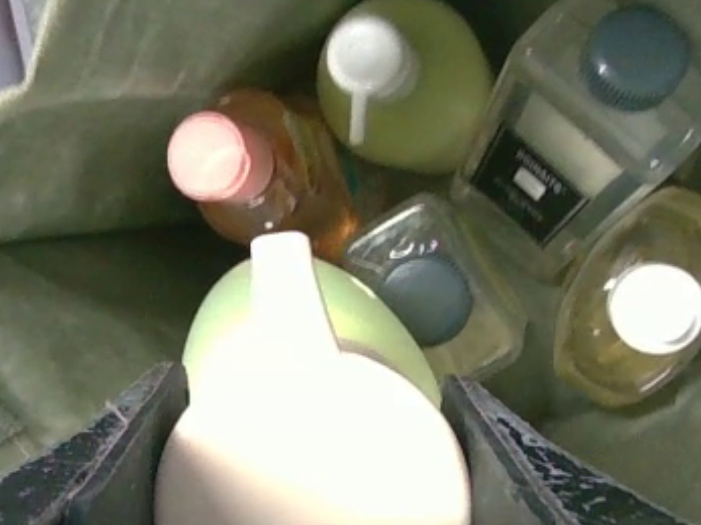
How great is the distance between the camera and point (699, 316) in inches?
10.41

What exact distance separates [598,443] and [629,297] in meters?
0.11

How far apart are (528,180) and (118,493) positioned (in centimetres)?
30.2

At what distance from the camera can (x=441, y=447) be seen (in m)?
0.11

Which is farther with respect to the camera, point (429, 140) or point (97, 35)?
point (429, 140)

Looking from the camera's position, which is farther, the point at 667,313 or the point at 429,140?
the point at 429,140

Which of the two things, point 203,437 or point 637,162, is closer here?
point 203,437

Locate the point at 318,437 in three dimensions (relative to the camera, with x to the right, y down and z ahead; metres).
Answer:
(-0.005, 0.025, 0.111)

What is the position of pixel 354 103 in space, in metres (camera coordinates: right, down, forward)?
(0.002, -0.065, 0.326)

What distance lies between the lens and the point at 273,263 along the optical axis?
128mm

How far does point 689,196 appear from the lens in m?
0.31

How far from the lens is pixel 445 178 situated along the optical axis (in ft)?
1.39

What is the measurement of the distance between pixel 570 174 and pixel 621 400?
9.4cm

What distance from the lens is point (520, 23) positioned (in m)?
0.35

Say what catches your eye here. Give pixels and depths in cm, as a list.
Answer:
- yellow-green pump bottle (409, 75): 31.8 cm
- white cap (655, 307): 26.8 cm
- pink cap (257, 178): 30.0 cm

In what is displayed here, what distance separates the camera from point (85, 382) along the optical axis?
0.718ft

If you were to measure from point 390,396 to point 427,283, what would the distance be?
0.572ft

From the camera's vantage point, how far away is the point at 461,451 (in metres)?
0.10
